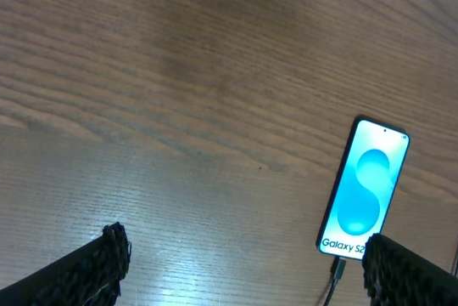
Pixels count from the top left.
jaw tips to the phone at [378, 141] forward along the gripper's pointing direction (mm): 214
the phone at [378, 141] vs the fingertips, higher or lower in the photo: higher
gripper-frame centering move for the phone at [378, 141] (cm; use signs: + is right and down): [+15.0, +5.2]
